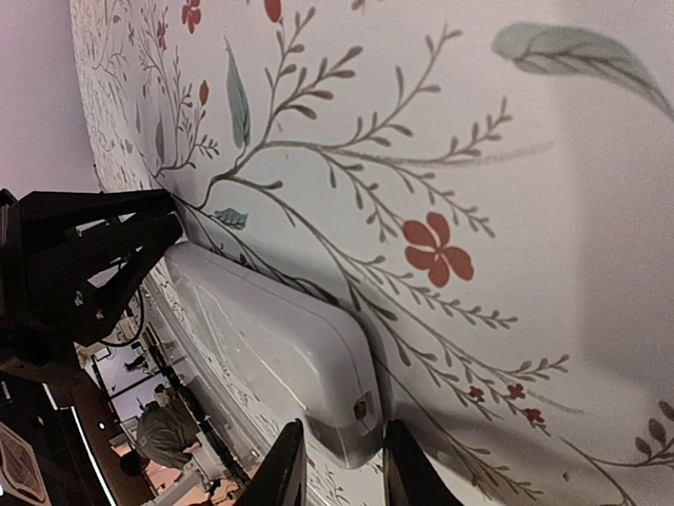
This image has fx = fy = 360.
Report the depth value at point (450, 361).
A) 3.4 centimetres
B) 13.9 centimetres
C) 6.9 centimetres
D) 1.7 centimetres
C) 6.9 centimetres
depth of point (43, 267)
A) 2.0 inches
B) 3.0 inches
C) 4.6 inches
C) 4.6 inches
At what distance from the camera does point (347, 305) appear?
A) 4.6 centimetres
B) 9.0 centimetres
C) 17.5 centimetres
B) 9.0 centimetres
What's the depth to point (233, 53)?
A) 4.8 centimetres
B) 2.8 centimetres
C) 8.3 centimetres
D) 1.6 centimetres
C) 8.3 centimetres
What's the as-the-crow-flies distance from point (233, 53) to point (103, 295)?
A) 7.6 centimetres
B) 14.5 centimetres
B) 14.5 centimetres
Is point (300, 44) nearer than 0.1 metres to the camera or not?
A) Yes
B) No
A) Yes
